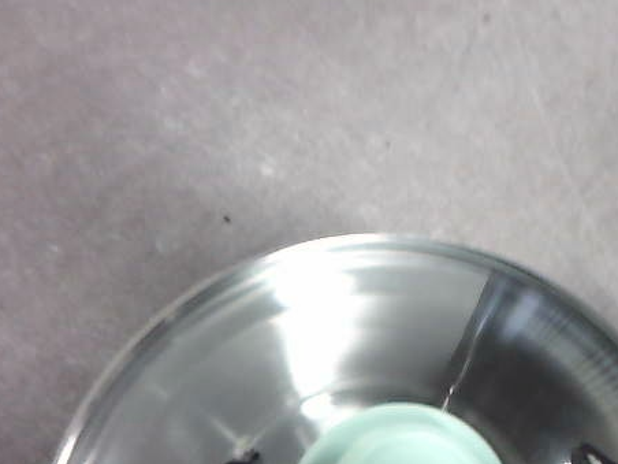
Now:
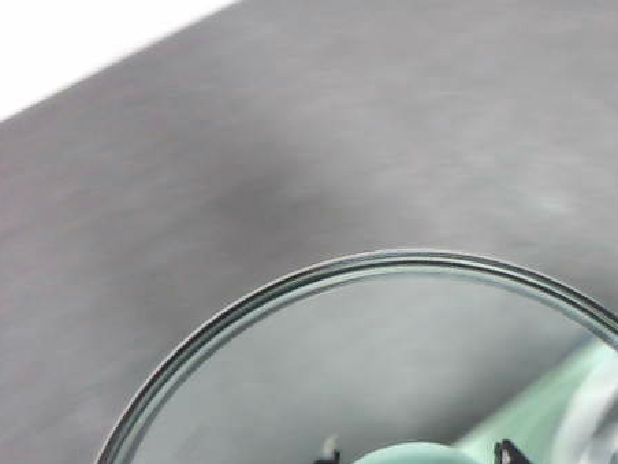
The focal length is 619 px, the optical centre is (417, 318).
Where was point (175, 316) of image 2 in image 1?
out of view
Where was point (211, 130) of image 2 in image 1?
out of view
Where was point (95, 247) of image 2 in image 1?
out of view
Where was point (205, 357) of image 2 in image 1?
moved
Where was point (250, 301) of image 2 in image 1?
moved
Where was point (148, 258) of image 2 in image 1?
out of view
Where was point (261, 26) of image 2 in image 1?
out of view
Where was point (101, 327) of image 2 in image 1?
out of view
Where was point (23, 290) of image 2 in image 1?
out of view
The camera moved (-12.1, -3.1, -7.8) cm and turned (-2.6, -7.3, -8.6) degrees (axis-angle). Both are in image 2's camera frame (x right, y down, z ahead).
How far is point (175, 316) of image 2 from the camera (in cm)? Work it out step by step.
Same point in image 1: out of view, so can't triangulate
Estimated depth: about 39.8 cm
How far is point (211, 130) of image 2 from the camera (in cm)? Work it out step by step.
Same point in image 1: out of view, so can't triangulate
Estimated depth: about 44.7 cm
